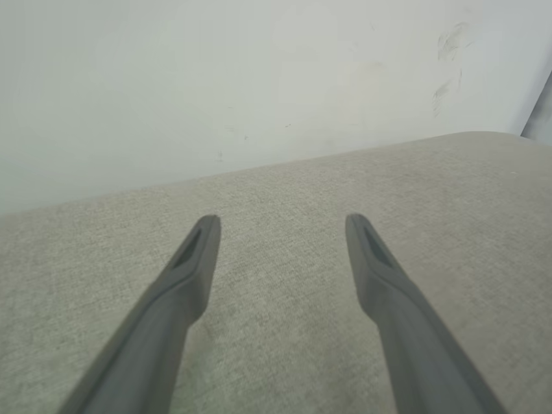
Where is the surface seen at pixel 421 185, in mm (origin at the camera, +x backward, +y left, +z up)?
(-270, -127, 19)

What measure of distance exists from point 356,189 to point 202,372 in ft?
0.599

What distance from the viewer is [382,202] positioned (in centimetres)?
23.8

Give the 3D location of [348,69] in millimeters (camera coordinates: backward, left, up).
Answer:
(-488, -112, 218)

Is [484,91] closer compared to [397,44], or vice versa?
[397,44]

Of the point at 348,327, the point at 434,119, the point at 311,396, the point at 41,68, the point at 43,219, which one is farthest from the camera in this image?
the point at 434,119

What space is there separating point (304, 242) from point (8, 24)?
0.327 m

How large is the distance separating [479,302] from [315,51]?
0.399 meters

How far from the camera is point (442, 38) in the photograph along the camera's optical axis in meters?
0.553

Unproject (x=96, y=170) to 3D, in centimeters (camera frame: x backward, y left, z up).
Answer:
(-37.9, 21.0, 4.3)

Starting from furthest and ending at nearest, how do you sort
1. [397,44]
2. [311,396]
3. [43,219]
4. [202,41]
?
[397,44], [202,41], [43,219], [311,396]

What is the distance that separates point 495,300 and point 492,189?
5.85 inches

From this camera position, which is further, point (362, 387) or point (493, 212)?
point (493, 212)

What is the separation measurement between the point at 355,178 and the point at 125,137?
270 millimetres

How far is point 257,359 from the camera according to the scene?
0.419 ft

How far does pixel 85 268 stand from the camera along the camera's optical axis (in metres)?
0.170

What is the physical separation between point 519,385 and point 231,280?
13.3cm

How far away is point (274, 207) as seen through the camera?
22.7cm

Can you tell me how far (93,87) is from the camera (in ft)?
1.107

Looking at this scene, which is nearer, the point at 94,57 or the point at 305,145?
the point at 94,57

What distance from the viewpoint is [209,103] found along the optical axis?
40.7 cm

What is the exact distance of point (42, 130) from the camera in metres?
0.333

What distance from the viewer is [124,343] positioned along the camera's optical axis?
0.063 m
